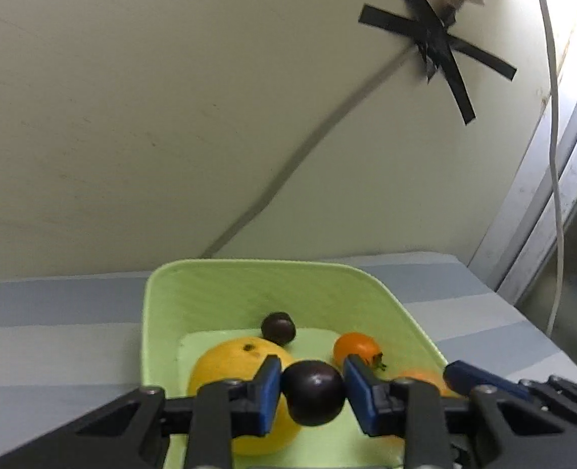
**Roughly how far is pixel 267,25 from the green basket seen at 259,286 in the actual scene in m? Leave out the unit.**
0.199

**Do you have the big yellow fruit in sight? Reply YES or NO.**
YES

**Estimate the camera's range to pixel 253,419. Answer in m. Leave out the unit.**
0.095

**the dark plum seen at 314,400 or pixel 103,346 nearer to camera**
dark plum seen at 314,400

